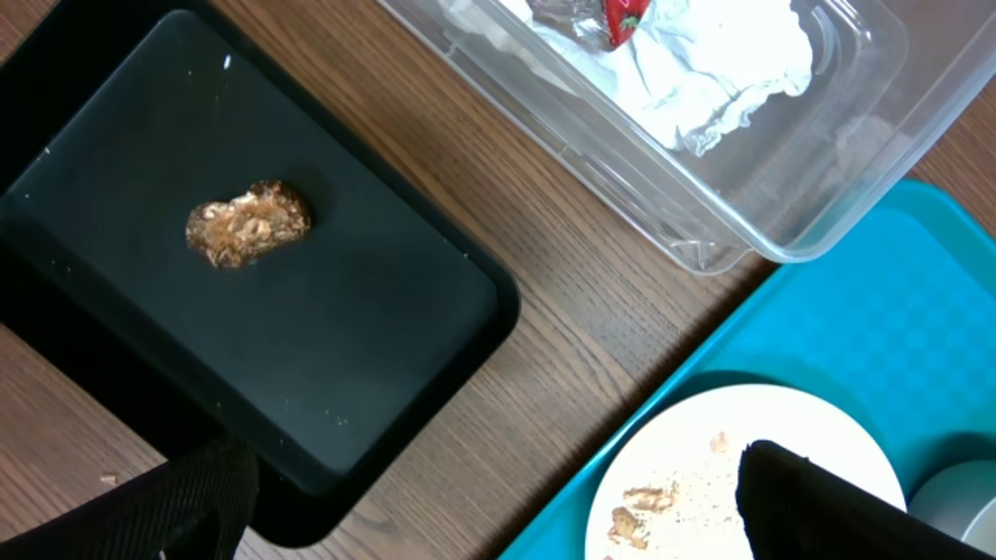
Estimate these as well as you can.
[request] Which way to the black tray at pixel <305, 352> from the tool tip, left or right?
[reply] left
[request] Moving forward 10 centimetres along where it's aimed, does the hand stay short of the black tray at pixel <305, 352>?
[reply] yes
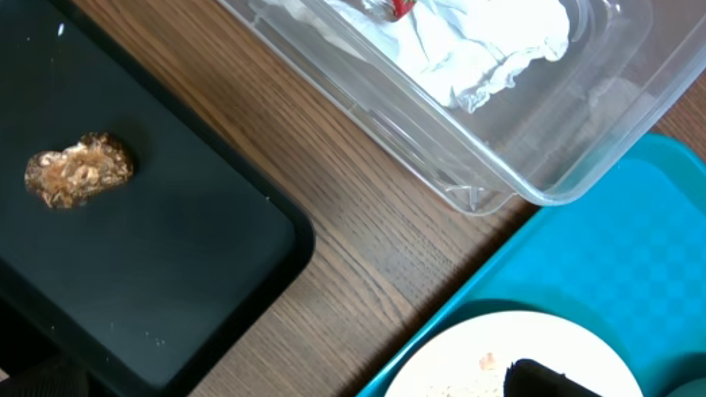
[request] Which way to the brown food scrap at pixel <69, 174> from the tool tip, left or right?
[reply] left
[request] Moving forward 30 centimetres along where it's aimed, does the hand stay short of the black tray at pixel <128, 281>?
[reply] no
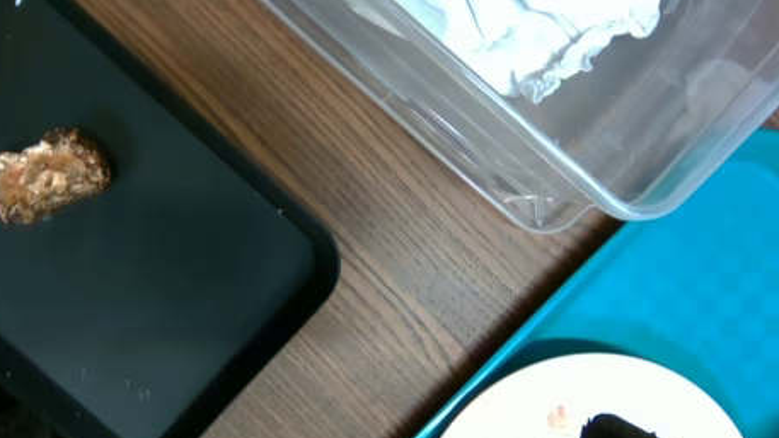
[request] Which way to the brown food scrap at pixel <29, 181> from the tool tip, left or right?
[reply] left
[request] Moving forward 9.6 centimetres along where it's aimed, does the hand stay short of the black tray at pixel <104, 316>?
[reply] yes
